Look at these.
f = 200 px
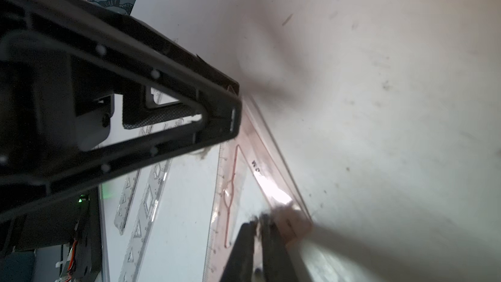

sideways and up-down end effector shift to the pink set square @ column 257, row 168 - 0mm right, 12mm up.
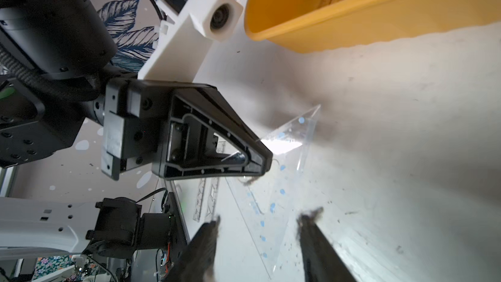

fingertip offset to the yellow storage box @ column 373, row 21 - 72mm right, 81mm up, 75mm forward.
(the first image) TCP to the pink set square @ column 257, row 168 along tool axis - 28mm.
